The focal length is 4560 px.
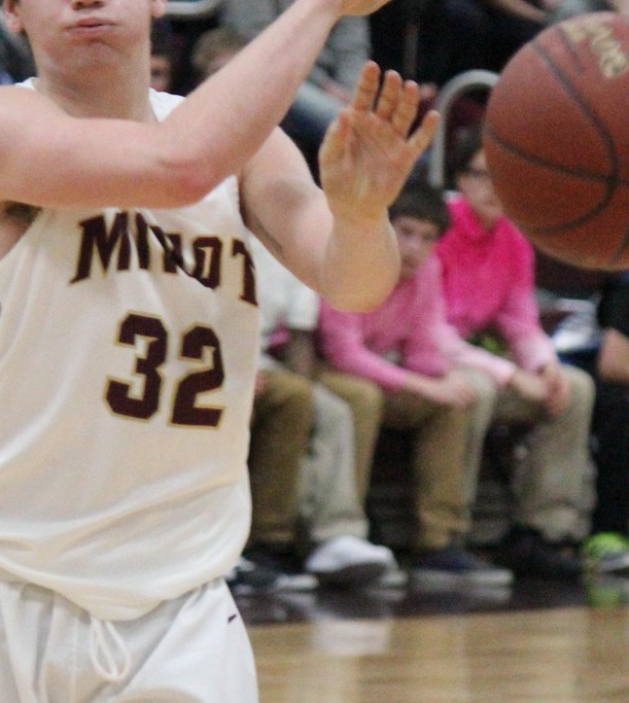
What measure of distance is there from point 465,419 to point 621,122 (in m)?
6.29

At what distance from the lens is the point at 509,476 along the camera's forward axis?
18.2 m

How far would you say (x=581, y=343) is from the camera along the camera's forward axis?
59.8 ft

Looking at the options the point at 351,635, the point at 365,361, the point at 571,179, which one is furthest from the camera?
the point at 365,361

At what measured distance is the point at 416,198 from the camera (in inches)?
629

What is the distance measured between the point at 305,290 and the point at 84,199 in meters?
10.6

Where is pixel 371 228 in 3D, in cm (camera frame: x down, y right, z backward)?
(-15, 7, -536)

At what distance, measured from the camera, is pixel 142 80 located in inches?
218

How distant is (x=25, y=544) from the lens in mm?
5294

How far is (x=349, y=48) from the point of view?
19545mm

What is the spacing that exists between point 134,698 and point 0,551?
0.85 ft

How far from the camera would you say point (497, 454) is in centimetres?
1818

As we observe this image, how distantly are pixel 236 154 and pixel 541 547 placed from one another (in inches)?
486

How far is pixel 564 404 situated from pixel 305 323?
5.08ft

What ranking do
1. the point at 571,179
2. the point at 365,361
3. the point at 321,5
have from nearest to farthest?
the point at 321,5 < the point at 571,179 < the point at 365,361

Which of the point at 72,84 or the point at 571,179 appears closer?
the point at 72,84

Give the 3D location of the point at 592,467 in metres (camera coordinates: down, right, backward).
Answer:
(0.47, 1.12, -18.38)

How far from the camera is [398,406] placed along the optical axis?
16.6m

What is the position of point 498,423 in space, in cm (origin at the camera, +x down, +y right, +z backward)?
(28, 70, -1746)

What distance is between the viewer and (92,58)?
5395mm

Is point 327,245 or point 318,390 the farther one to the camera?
point 318,390

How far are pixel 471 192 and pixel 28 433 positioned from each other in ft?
40.1

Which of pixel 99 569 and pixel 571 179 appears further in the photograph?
pixel 571 179
